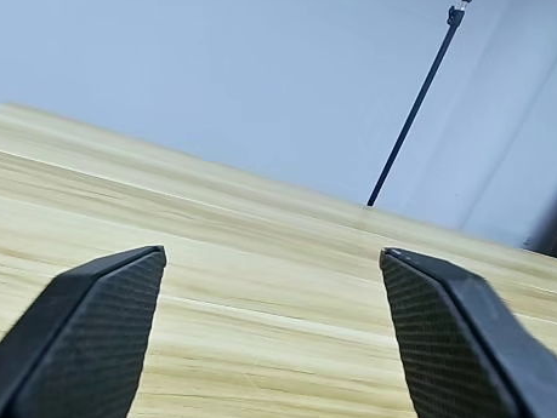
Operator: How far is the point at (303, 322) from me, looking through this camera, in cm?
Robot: 37.9 centimeters
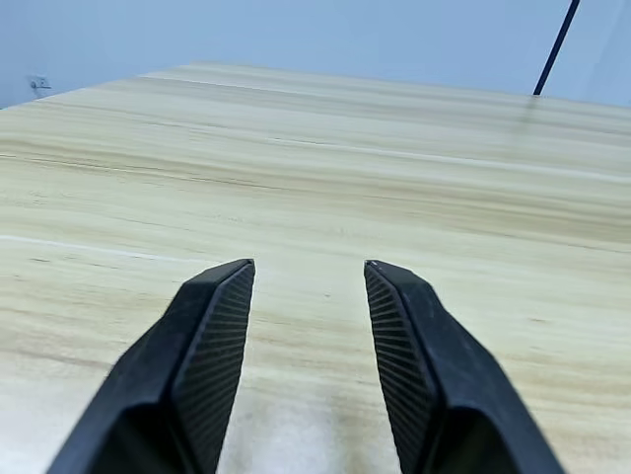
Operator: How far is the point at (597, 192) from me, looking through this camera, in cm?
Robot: 26.0 centimeters
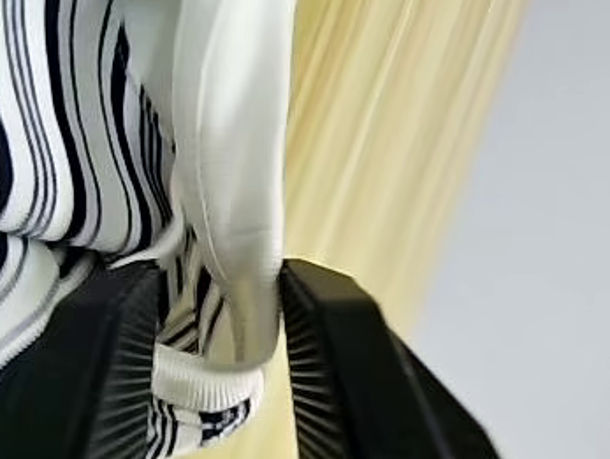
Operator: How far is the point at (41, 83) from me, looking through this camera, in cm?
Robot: 9.5 centimeters
